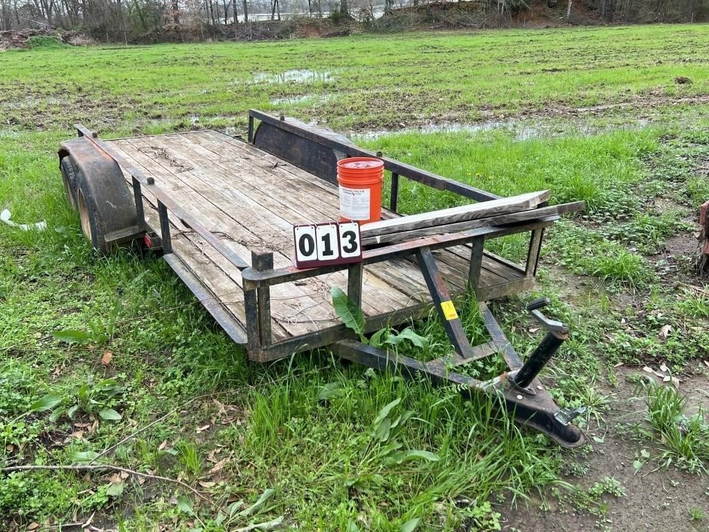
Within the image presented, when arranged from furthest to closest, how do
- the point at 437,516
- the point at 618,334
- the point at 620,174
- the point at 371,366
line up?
1. the point at 620,174
2. the point at 618,334
3. the point at 371,366
4. the point at 437,516

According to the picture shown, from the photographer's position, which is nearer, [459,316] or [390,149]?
[459,316]

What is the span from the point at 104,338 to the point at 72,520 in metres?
1.43

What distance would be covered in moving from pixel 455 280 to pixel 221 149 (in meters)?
4.08

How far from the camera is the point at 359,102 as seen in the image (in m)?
11.9

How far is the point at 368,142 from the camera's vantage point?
8484mm

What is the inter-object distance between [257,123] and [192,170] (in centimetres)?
452

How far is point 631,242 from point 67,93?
1321 cm

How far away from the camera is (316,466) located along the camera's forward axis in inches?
105

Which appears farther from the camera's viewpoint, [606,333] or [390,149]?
[390,149]

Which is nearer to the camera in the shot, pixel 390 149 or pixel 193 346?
pixel 193 346

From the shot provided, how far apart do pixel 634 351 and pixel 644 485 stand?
1.16m

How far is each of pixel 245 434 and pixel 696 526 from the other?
200cm

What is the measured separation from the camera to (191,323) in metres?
3.84

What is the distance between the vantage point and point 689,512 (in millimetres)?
2496

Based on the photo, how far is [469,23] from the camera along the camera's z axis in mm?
35719

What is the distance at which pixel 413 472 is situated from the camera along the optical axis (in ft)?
8.56

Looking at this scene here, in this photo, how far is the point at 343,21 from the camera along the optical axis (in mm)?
37188

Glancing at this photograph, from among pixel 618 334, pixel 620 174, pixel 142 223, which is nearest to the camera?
pixel 618 334

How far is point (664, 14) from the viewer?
3538 centimetres

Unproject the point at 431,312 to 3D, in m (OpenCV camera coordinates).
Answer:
(0.46, 0.27, 3.52)

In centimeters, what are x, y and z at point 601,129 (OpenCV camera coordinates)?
(382, -210, 914)

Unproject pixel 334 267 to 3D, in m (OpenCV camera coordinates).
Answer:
(-0.10, 0.01, 2.92)
